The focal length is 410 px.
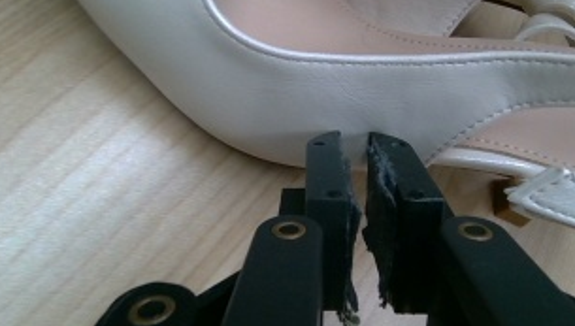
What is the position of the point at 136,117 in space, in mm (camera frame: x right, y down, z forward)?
(-43, -13, 120)

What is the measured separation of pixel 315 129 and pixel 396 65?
0.93 inches

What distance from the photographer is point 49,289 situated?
99 mm

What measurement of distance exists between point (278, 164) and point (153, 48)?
47 millimetres

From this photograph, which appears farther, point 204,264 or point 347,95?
point 204,264

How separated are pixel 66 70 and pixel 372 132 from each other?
0.09 m

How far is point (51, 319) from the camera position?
0.10m

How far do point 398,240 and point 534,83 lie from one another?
0.04m

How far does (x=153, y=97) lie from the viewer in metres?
0.12

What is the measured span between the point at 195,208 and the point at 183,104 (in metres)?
0.03

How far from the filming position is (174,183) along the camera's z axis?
0.387ft

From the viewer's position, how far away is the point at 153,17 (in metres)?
0.10

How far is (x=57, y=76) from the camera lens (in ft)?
0.38

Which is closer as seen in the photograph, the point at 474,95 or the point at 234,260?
the point at 474,95

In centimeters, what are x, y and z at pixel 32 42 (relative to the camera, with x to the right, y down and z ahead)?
(-7.0, -3.3, 11.7)

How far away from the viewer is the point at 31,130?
0.11 m

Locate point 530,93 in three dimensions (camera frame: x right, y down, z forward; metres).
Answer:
(0.051, -0.015, 0.082)

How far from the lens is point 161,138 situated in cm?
12.1

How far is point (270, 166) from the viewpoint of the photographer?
12.4 centimetres

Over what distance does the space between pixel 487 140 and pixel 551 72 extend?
20 mm

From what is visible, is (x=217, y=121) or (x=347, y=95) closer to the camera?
(x=347, y=95)
